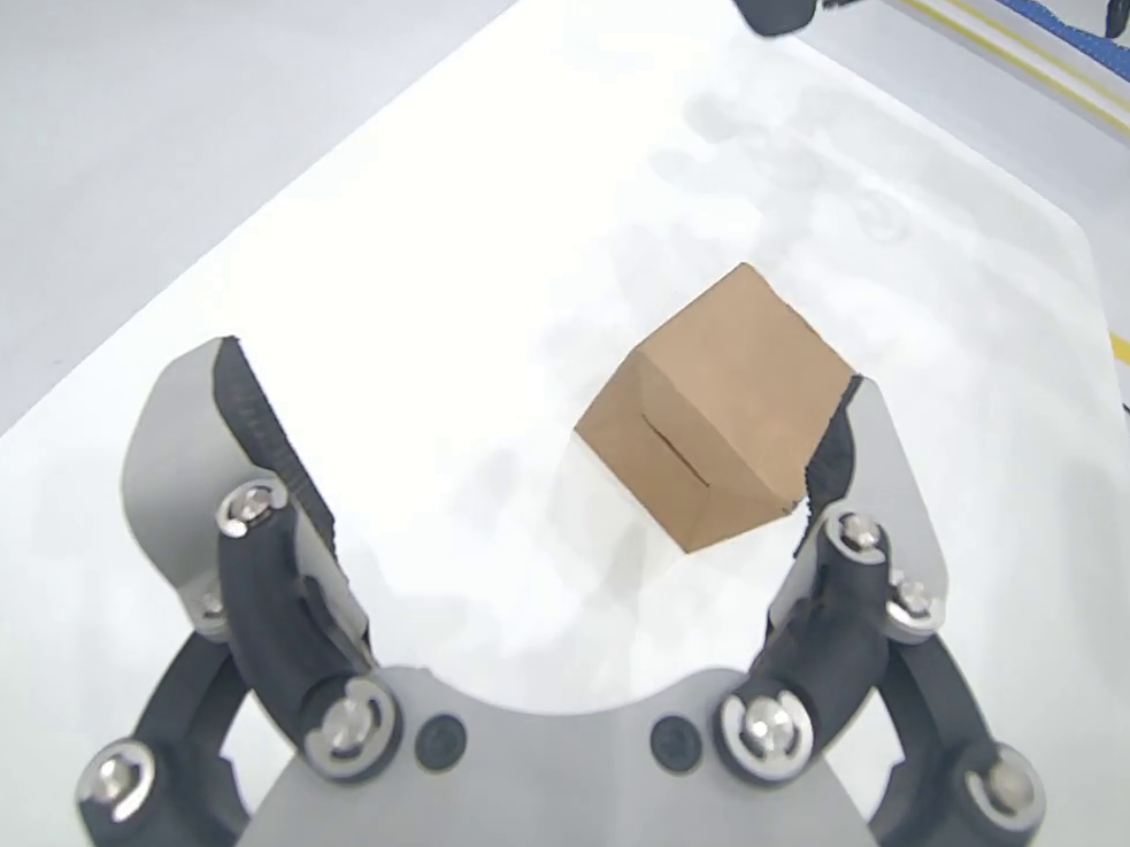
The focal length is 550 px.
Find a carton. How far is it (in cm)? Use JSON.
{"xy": [720, 424], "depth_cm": 20.1}
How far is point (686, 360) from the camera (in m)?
0.212
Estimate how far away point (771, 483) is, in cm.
19.6
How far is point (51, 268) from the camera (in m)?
0.852
